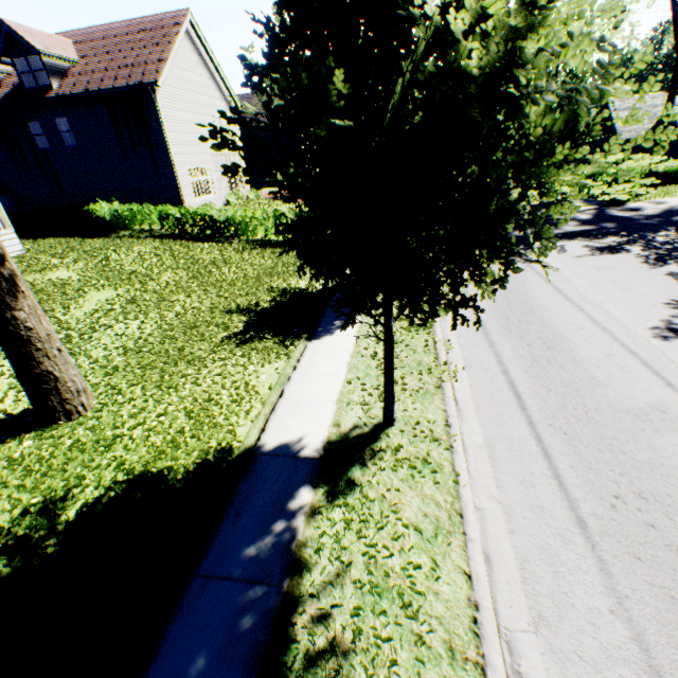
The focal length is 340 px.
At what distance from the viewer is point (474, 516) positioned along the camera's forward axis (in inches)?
164

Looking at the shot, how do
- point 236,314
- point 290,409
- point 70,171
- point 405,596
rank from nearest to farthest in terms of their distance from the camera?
point 405,596, point 290,409, point 236,314, point 70,171

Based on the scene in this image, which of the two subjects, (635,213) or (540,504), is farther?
(635,213)

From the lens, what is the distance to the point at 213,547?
410 cm

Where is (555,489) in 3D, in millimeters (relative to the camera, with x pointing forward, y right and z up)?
(4520, 2888, -2013)

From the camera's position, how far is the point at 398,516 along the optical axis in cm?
418

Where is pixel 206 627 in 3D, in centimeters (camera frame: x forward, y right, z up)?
(338, -133, -288)

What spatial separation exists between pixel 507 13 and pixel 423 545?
4.61 metres

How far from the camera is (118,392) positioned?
6699 millimetres

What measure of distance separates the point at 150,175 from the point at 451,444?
23.7m

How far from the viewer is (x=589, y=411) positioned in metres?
5.74

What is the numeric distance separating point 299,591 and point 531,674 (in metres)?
2.22

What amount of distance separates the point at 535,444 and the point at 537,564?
190 cm

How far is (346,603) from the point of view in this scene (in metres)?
3.46

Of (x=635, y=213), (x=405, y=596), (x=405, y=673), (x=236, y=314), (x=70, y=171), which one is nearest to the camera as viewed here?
(x=405, y=673)

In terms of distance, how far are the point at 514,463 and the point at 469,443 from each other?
66 centimetres

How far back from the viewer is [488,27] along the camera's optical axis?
7.02 feet

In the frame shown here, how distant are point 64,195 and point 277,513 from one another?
2779cm

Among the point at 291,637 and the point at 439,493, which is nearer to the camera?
the point at 291,637

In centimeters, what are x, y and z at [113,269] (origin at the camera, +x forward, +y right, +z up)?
(1309, -869, 268)

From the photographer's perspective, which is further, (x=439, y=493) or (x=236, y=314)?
(x=236, y=314)

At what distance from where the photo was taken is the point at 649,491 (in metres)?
4.39

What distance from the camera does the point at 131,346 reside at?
8281 millimetres
